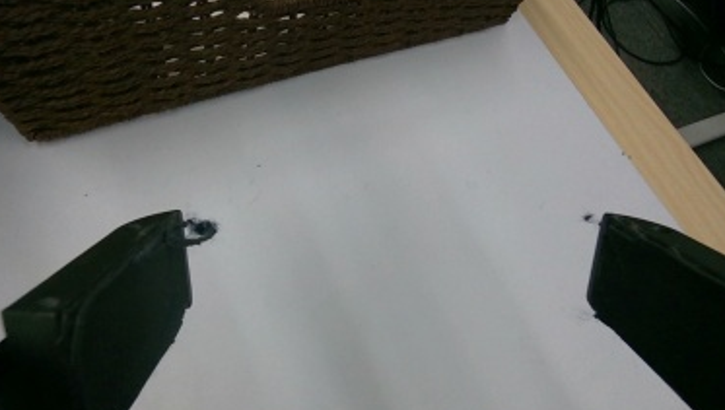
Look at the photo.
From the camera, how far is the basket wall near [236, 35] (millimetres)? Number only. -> 244
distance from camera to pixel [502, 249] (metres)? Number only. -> 0.286
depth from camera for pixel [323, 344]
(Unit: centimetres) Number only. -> 24.0
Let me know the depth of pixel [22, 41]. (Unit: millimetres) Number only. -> 189
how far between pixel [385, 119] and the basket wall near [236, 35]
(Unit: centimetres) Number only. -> 11.7
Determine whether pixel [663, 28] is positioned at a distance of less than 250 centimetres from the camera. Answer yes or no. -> yes
